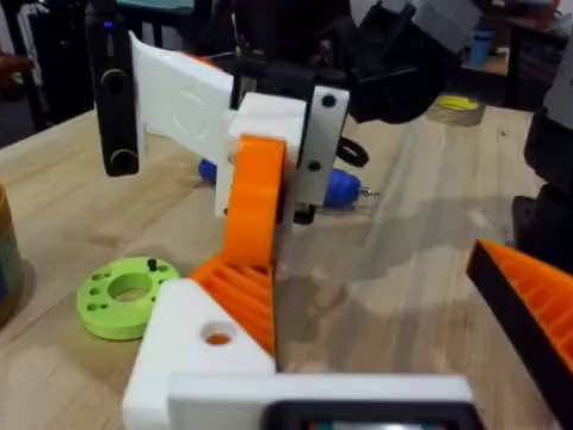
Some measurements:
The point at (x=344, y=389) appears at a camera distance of 10.2 centimeters.
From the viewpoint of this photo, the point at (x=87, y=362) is 32.9 centimeters away.
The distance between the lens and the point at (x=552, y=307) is 11.8 centimeters.
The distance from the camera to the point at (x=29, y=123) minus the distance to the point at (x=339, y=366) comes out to 241.0 centimeters.
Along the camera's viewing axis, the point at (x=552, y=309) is 11.9 centimeters out.
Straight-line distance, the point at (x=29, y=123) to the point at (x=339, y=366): 303.2 centimeters.
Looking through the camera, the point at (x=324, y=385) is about 10.3 centimeters away.
